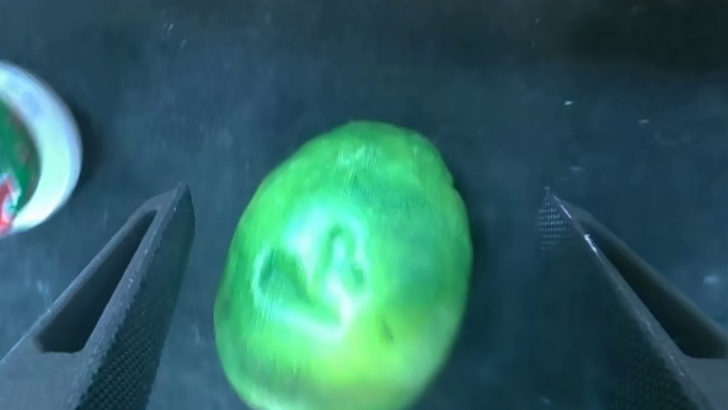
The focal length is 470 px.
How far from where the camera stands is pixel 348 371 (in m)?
0.105

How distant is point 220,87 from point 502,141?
88mm

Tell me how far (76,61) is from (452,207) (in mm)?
124

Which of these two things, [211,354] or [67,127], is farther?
[211,354]

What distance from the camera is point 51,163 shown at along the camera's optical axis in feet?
0.441

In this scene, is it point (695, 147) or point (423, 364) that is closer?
point (423, 364)

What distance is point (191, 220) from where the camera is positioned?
0.416 feet

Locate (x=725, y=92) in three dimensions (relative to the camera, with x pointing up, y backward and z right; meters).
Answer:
(0.032, -0.144, 0.103)

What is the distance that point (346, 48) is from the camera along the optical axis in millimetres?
144

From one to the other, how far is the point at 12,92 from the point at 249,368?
10.2 cm

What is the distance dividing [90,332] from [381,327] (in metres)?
0.059

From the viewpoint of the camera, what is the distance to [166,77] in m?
0.145

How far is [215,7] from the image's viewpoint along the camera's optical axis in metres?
0.141

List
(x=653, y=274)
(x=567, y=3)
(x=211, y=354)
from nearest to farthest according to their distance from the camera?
(x=653, y=274), (x=567, y=3), (x=211, y=354)

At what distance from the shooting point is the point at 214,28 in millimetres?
142

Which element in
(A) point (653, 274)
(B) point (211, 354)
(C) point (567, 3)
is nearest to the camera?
(A) point (653, 274)

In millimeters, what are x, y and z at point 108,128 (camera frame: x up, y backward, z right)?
(25, -148, -83)

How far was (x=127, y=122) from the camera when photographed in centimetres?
14.8

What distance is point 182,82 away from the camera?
0.476 ft

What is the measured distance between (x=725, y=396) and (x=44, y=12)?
0.622 ft

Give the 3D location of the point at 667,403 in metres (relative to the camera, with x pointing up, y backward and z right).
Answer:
(-0.032, -0.078, 0.049)

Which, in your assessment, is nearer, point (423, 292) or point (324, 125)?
point (423, 292)

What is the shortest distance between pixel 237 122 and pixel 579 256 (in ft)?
0.339
